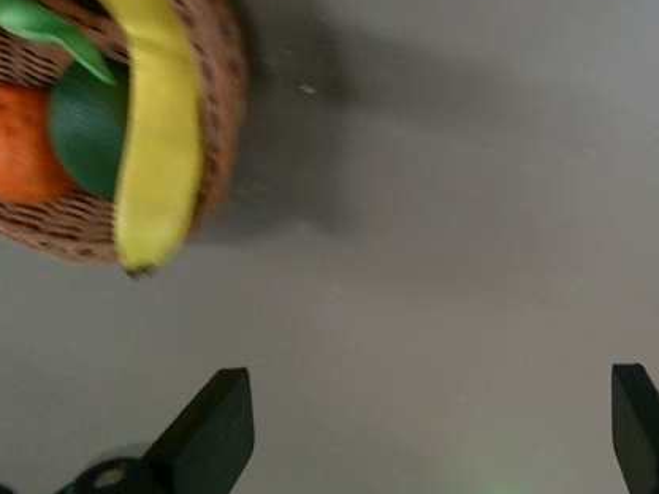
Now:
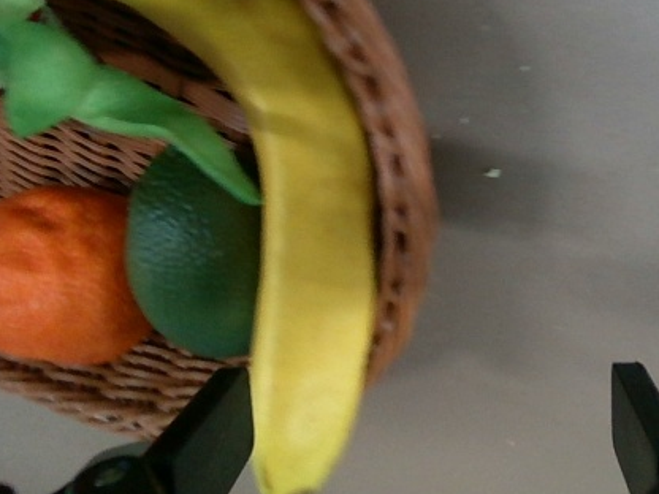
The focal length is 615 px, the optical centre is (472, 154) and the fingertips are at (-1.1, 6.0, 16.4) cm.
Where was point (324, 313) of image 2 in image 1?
[165, 160]
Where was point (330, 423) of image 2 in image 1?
[166, 225]
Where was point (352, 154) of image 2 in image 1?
[185, 64]
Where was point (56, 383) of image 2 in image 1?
[8, 221]
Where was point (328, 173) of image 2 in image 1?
[171, 74]
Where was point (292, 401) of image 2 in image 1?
[141, 209]
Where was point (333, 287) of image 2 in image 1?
[172, 144]
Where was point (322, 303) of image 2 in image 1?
[164, 153]
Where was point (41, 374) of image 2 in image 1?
out of view
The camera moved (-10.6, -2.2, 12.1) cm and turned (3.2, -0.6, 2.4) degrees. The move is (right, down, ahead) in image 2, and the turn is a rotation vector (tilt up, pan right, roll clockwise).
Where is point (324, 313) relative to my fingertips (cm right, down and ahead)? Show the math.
Same point in image 1: (165, 160)
Lens distortion: small
With the camera's turn undone = (165, 160) rotated by (-3.2, 0.6, -2.4) degrees = (173, 207)
Parallax in x = 173 − 324 = -151 px
Pixels from centre = 173 − 472 = -299 px
Depth = (focal length × move right − pixels from centre × move ahead) / parallax = (615 × (-10.6) − (-299) × 12.1) / (-151) = (-6519 − (-3617.9)) / (-151) = -2901.1 / (-151) = 19.2 cm
Right of the camera = (x − centre x) × depth / focal length = (324 − 472) × 19.2 / 615 = -4.6 cm
Down from the camera = (y − centre y) × depth / focal length = (313 − 154) × 19.2 / 615 = 5.0 cm
Offset = (right, down, depth) − fingertips = (-4.6, 5.0, 19.2) − (-1.1, 6.0, 16.4) = (-3.5, -1.0, 2.8) cm
Would the fingertips close on that exact spot? no
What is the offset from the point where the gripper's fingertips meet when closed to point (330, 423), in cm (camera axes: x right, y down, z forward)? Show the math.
Same point in image 1: (166, 225)
Lens distortion: small
With the camera's turn undone = (166, 225) rotated by (-3.2, 0.6, -2.4) degrees = (175, 272)
Parallax in x = 175 − 330 = -155 px
Pixels from centre = 175 − 472 = -297 px
Depth = (focal length × move right − pixels from centre × move ahead) / parallax = (615 × (-10.6) − (-297) × 12.1) / (-155) = (-6519 − (-3593.7)) / (-155) = -2925.3 / (-155) = 18.9 cm
Right of the camera = (x − centre x) × depth / focal length = (330 − 472) × 18.9 / 615 = -4.4 cm
Down from the camera = (y − centre y) × depth / focal length = (423 − 154) × 18.9 / 615 = 8.3 cm
Offset = (right, down, depth) − fingertips = (-4.4, 8.3, 18.9) − (-1.1, 6.0, 16.4) = (-3.3, 2.3, 2.5) cm
Would the fingertips close on that exact spot? no
